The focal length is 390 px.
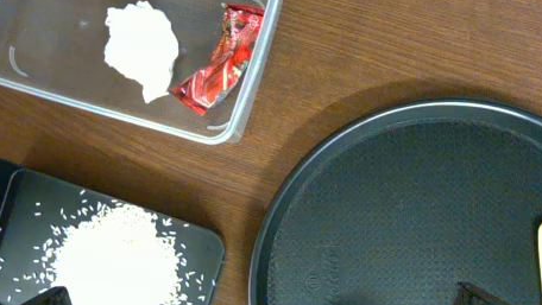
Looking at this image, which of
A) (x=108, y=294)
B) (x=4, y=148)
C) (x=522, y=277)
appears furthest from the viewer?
(x=4, y=148)

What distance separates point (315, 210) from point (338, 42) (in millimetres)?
174

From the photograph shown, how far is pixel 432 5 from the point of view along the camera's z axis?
396 mm

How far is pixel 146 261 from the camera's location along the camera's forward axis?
0.391m

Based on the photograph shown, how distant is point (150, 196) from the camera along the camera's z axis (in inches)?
15.87

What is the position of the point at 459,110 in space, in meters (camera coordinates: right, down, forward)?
(0.178, -0.039, 0.368)

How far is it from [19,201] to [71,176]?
0.210 ft

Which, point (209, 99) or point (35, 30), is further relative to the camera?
point (35, 30)

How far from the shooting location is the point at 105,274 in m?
0.394

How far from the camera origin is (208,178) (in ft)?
1.309

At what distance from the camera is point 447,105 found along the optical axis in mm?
366

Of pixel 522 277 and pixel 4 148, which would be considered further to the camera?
pixel 4 148

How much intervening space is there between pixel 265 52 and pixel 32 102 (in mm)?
270

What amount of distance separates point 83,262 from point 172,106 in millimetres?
191

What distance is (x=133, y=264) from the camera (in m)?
0.392

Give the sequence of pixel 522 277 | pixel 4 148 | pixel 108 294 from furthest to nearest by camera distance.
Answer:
1. pixel 4 148
2. pixel 108 294
3. pixel 522 277

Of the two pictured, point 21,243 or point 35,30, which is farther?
point 35,30

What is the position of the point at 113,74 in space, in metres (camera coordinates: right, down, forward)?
(-0.172, -0.085, 0.421)

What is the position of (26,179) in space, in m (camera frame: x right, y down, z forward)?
(-0.267, 0.030, 0.414)

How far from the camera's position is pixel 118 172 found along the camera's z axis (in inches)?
16.14

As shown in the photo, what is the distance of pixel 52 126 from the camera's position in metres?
0.425

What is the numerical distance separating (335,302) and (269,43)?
266mm

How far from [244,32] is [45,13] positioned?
24.1 cm
